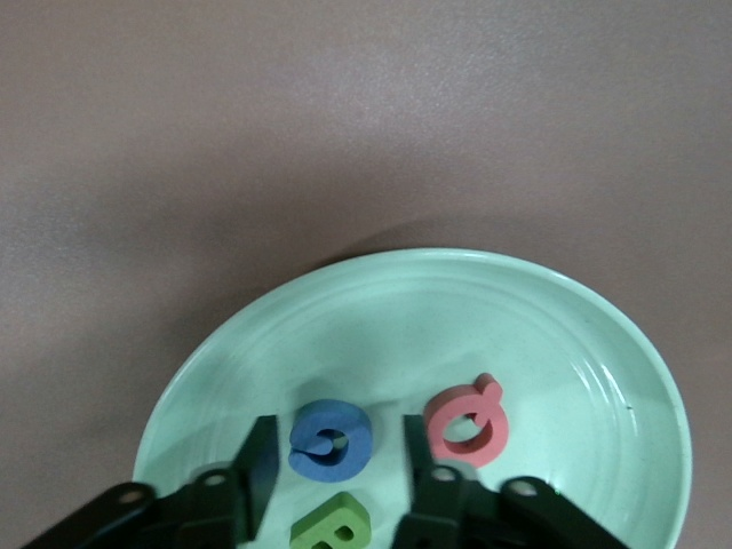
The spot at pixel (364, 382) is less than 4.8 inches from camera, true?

no

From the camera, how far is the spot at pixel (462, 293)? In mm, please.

The spot at pixel (462, 293) sits 156 millimetres from the camera.

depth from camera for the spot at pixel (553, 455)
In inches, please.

In camera coordinates, the spot at pixel (553, 455) has a depth of 7.1 inches.

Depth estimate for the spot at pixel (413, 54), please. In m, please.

The range from the camera to the spot at pixel (413, 54) is 0.141 metres.

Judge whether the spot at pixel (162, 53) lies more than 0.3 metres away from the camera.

no

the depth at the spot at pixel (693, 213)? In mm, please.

In camera coordinates, the spot at pixel (693, 213) has a depth of 161 millimetres.

